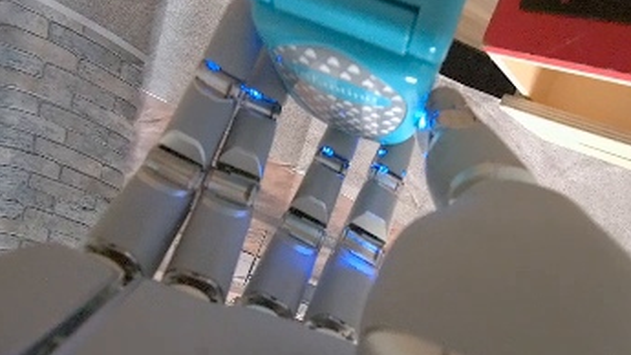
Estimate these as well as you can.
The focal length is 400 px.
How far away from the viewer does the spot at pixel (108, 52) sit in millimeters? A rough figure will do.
Approximately 571mm.
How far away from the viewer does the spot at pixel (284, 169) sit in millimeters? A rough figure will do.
Approximately 628mm.
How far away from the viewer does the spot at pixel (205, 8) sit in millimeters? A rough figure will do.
Approximately 568mm.
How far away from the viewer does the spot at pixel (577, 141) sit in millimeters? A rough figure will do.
Approximately 332mm.
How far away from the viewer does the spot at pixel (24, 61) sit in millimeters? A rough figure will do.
Approximately 554mm.
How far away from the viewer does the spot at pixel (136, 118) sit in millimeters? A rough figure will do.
Approximately 585mm.
